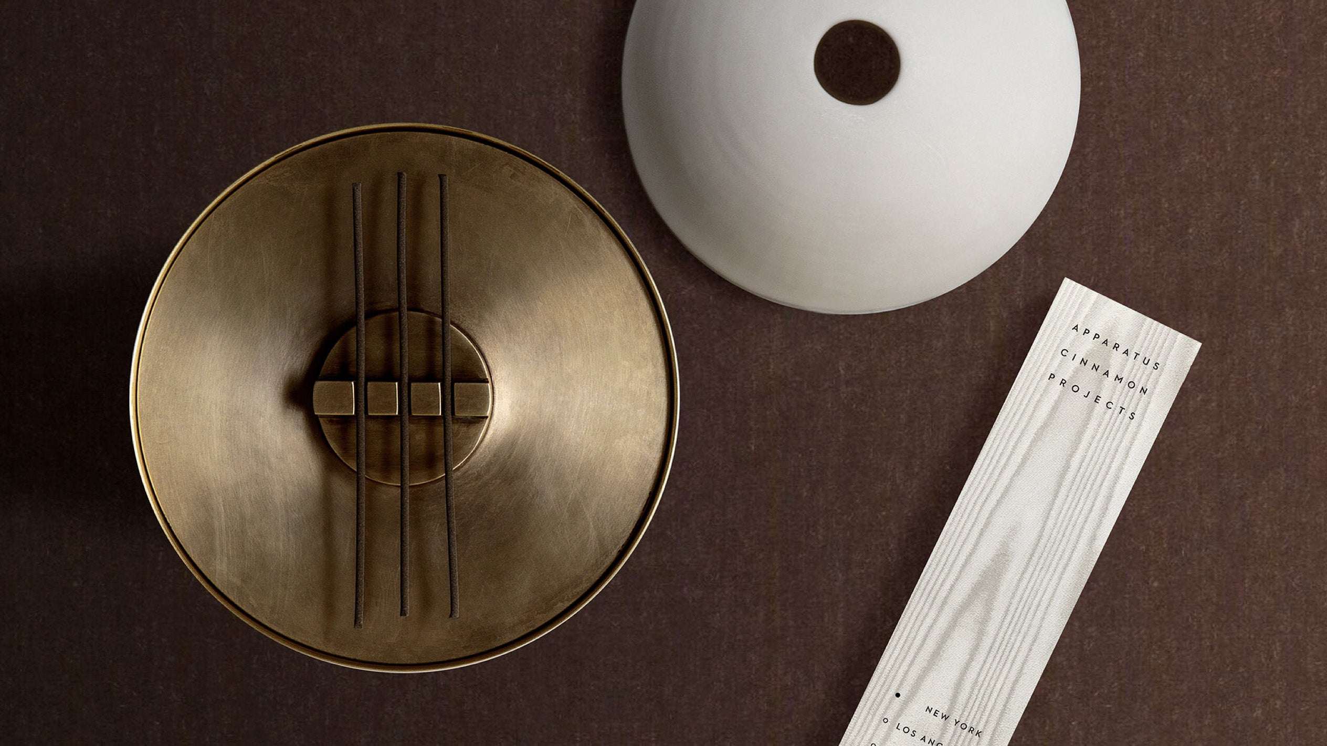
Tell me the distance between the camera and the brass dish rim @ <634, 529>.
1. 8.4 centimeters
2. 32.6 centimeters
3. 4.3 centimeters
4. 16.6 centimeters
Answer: 2. 32.6 centimeters
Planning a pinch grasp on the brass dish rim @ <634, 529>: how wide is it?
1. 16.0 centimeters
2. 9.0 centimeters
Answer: 1. 16.0 centimeters
